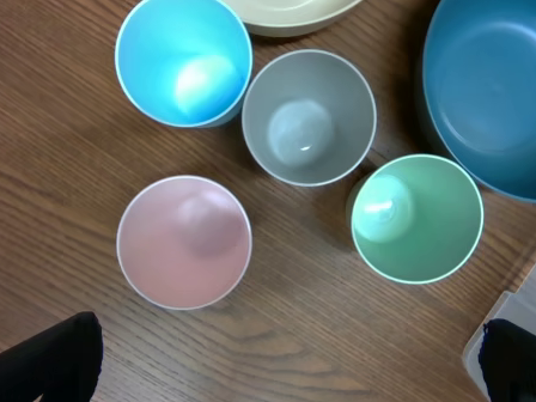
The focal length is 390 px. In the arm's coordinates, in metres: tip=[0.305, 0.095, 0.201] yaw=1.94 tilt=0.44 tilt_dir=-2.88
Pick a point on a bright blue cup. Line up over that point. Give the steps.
Bright blue cup: pixel (183, 55)
Where the gripper would land: (280, 232)
Gap right in the image ≈ -0.072 m
Gap up in the image ≈ 0.131 m
Image right, in the arm's axes = (cos(yaw), sin(yaw)) = (cos(1.94), sin(1.94)) = (-0.361, 0.933)
Image up, in the arm's axes = (-sin(yaw), cos(yaw)) = (-0.933, -0.361)
Move = gap right × image right + gap up × image up = -0.072 × (-0.361, 0.933) + 0.131 × (-0.933, -0.361) = (-0.096, -0.114) m
Target = tip + move = (0.305, 0.095) + (-0.096, -0.114) = (0.209, -0.019) m
Length of the move = √((-0.096)² + (-0.114)²) = 0.149 m
Already lined up (within 0.02 m)? 0.149 ≥ 0.02, so no
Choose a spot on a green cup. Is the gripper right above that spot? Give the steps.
Green cup: pixel (415, 219)
Where the gripper would land: (280, 232)
Gap right in the image ≈ 0.105 m
Gap up in the image ≈ 0.012 m
Image right, in the arm's axes = (cos(yaw), sin(yaw)) = (cos(1.94), sin(1.94)) = (-0.361, 0.933)
Image up, in the arm's axes = (-sin(yaw), cos(yaw)) = (-0.933, -0.361)
Move = gap right × image right + gap up × image up = 0.105 × (-0.361, 0.933) + 0.012 × (-0.933, -0.361) = (-0.049, 0.094) m
Target = tip + move = (0.305, 0.095) + (-0.049, 0.094) = (0.256, 0.189) m
Length of the move = √((-0.049)² + 0.094²) = 0.106 m
Lined up (within 0.02 m)? 0.106 ≥ 0.02, so no
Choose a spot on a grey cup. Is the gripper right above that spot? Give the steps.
Grey cup: pixel (308, 116)
Where the gripper would land: (280, 232)
Gap right in the image ≈ 0.021 m
Gap up in the image ≈ 0.090 m
Image right, in the arm's axes = (cos(yaw), sin(yaw)) = (cos(1.94), sin(1.94)) = (-0.361, 0.933)
Image up, in the arm's axes = (-sin(yaw), cos(yaw)) = (-0.933, -0.361)
Move = gap right × image right + gap up × image up = 0.021 × (-0.361, 0.933) + 0.090 × (-0.933, -0.361) = (-0.092, -0.013) m
Target = tip + move = (0.305, 0.095) + (-0.092, -0.013) = (0.213, 0.082) m
Length of the move = √((-0.092)² + (-0.013)²) = 0.093 m
Lined up (within 0.02 m)? 0.093 ≥ 0.02, so no
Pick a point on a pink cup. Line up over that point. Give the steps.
Pink cup: pixel (183, 242)
Where the gripper would land: (280, 232)
Gap right in the image ≈ -0.072 m
Gap up in the image ≈ -0.006 m
Image right, in the arm's axes = (cos(yaw), sin(yaw)) = (cos(1.94), sin(1.94)) = (-0.361, 0.933)
Image up, in the arm's axes = (-sin(yaw), cos(yaw)) = (-0.933, -0.361)
Move = gap right × image right + gap up × image up = -0.072 × (-0.361, 0.933) + (-0.006) × (-0.933, -0.361) = (0.032, -0.065) m
Target = tip + move = (0.305, 0.095) + (0.032, -0.065) = (0.337, 0.030) m
Length of the move = √(0.032² + (-0.065)²) = 0.072 m
Already lined up (within 0.02 m)? 0.072 ≥ 0.02, so no
